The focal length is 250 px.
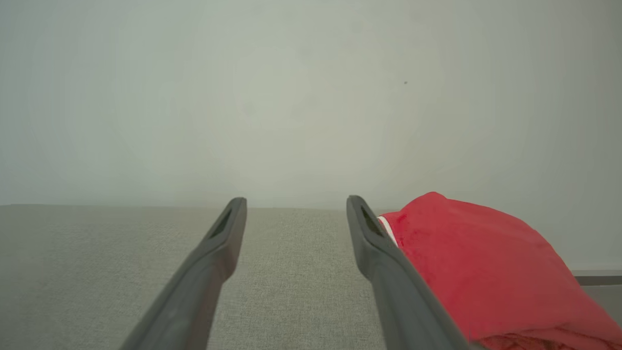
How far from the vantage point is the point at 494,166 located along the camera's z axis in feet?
1.93

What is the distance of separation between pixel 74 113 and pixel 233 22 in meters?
0.44

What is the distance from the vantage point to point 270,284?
0.916ft

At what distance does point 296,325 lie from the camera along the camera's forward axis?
237 mm

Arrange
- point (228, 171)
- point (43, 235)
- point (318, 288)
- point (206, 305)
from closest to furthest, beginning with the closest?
point (206, 305)
point (318, 288)
point (43, 235)
point (228, 171)

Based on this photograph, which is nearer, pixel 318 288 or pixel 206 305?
pixel 206 305

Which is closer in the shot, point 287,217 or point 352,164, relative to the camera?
point 287,217

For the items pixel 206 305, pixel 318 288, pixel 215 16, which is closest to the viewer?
pixel 206 305

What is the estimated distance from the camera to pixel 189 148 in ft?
1.93

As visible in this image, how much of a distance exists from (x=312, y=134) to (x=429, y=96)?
10.19 inches

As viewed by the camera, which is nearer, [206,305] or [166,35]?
[206,305]

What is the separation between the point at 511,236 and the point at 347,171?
0.36 m

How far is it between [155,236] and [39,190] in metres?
0.62

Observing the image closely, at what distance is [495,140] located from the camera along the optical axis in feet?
1.86

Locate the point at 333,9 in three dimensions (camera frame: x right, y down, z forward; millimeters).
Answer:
(42, -311, 470)

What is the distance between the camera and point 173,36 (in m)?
0.49

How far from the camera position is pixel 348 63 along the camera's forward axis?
509mm

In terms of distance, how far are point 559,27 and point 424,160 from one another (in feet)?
1.17

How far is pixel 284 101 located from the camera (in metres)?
0.54

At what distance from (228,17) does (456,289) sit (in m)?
0.56

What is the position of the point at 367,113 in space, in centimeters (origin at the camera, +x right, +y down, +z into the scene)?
(12.1, -13.3, 54.8)

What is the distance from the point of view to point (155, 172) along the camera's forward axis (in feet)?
2.03

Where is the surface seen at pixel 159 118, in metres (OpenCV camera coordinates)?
(-0.346, -0.129, 0.562)
